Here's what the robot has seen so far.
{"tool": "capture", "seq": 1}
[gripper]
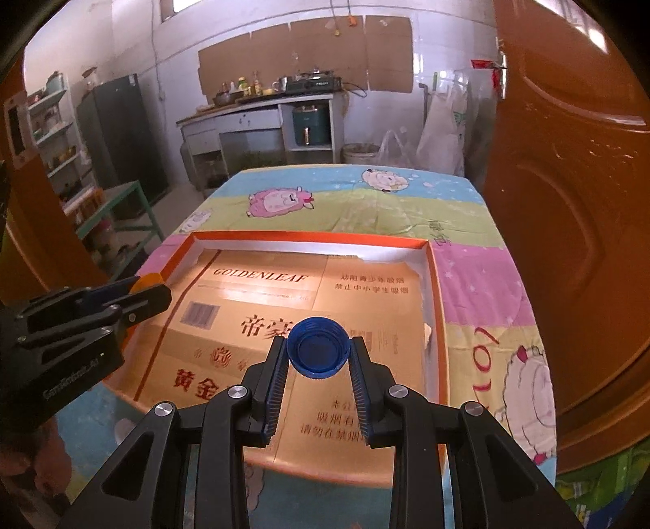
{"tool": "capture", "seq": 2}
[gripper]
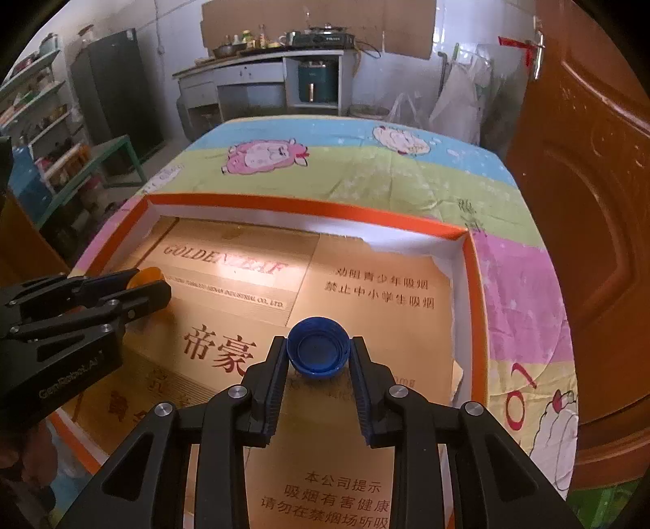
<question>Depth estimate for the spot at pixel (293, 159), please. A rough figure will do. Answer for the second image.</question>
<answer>1 foot</answer>
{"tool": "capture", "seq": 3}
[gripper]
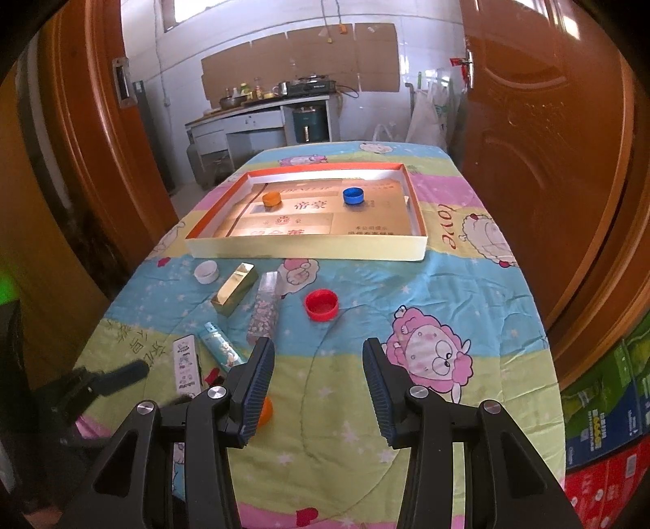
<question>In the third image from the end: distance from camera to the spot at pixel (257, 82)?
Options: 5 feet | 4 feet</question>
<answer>5 feet</answer>
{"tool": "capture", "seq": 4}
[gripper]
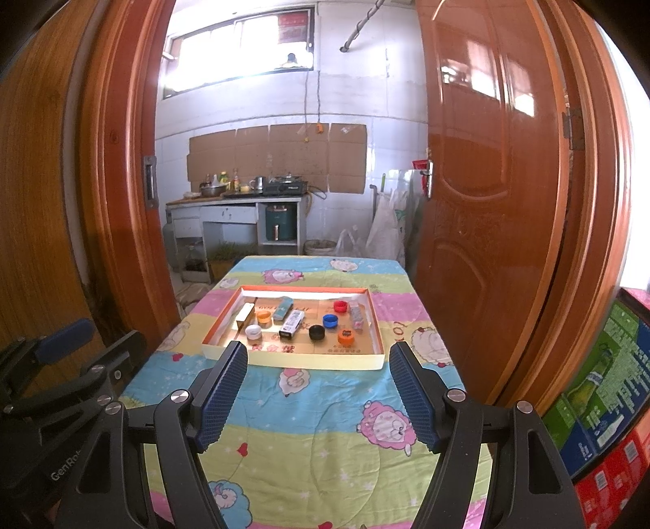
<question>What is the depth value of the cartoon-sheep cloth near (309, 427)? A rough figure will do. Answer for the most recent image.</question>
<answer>1 foot</answer>
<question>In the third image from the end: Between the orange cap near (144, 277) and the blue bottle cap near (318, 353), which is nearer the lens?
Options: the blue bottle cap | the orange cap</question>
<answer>the blue bottle cap</answer>
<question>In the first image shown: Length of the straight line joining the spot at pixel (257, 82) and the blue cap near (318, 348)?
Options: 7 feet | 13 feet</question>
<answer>7 feet</answer>
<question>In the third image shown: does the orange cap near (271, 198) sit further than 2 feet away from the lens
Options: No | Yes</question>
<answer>No</answer>
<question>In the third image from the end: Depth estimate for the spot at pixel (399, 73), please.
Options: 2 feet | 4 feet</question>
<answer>4 feet</answer>
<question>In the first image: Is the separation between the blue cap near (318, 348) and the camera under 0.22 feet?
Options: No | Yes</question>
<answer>No</answer>
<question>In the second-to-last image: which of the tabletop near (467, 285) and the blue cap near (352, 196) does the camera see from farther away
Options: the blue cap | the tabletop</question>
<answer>the blue cap</answer>
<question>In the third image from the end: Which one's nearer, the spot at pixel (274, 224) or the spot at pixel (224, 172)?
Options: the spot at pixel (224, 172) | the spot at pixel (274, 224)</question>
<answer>the spot at pixel (274, 224)</answer>
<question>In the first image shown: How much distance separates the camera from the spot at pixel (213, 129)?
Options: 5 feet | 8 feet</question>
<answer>5 feet</answer>
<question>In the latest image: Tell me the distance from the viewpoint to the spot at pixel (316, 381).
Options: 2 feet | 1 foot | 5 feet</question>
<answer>1 foot</answer>
